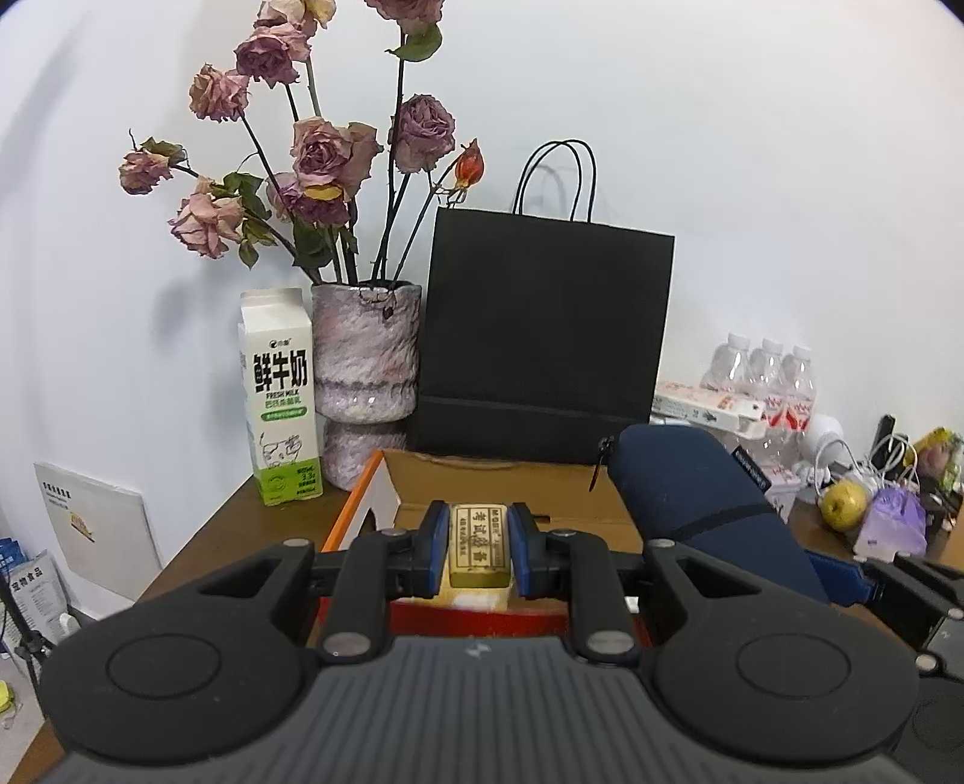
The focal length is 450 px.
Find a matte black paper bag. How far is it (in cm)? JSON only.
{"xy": [540, 344], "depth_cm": 45.9}
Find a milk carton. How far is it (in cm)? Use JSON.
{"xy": [276, 325], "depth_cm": 41.7}
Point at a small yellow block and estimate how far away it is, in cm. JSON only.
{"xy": [476, 537], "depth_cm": 12.7}
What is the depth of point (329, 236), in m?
0.400
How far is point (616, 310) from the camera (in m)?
0.439
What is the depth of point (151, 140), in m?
0.329
